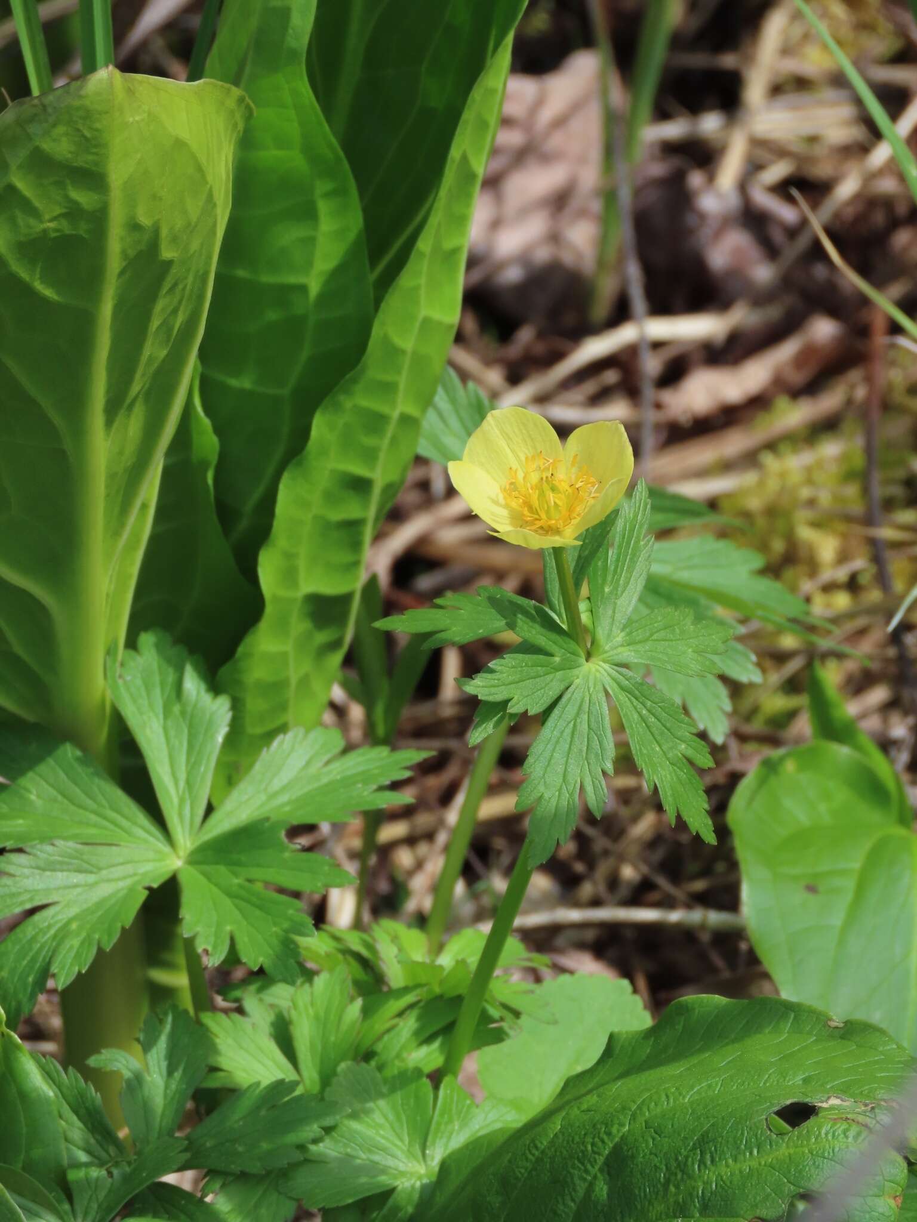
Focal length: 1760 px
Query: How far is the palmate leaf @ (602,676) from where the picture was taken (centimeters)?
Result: Its depth is about 29.6cm.
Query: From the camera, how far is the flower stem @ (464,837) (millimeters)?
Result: Looks like 384mm.
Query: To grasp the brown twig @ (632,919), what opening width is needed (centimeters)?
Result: Around 0.4cm across.
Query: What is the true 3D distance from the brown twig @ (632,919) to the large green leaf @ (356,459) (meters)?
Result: Somewhere around 0.156m.
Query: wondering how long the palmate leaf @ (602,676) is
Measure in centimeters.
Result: That's around 6.5cm.
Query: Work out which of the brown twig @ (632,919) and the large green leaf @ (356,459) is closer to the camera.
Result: The large green leaf, by the look of it.
